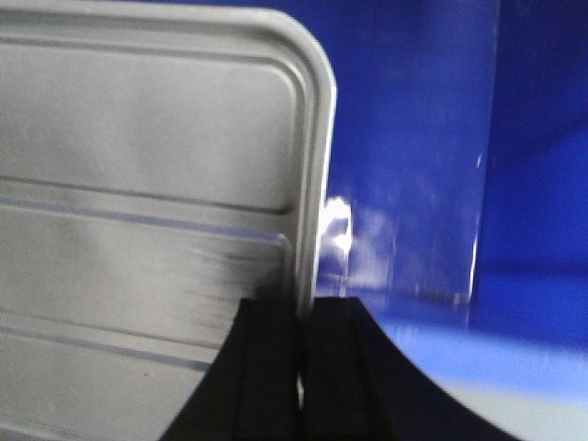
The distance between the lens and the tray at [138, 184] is 12.4 cm.
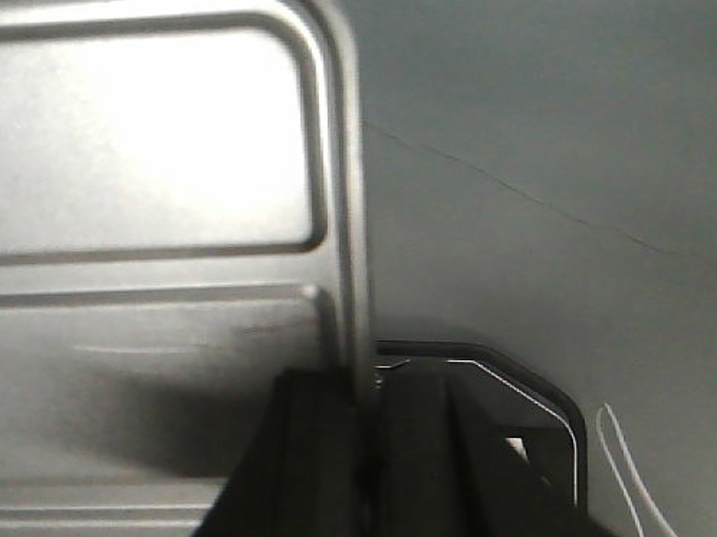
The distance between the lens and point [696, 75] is 90.0 cm.
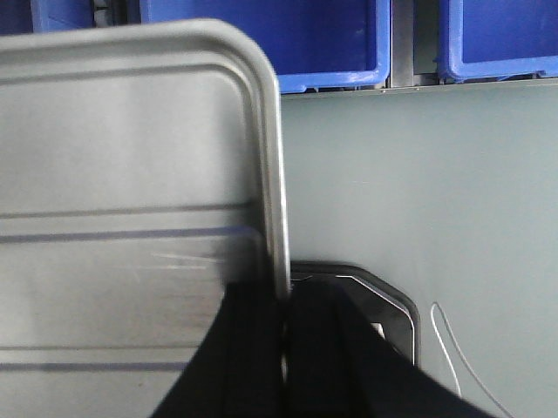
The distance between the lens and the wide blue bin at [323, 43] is 86.3 cm.
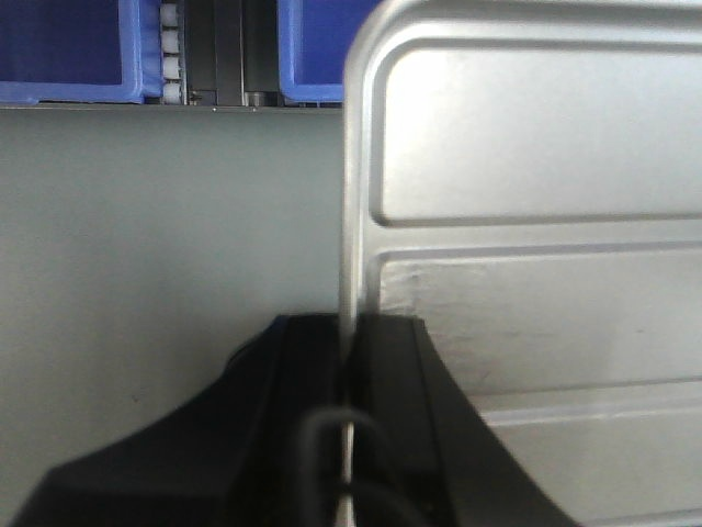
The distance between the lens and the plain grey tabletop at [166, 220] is 92.9 cm.
